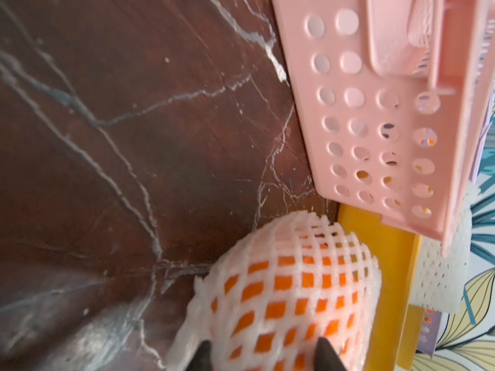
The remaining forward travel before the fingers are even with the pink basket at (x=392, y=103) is 57 mm.
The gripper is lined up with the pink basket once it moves 54 mm right and 66 mm up.
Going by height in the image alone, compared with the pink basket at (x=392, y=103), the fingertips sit lower.
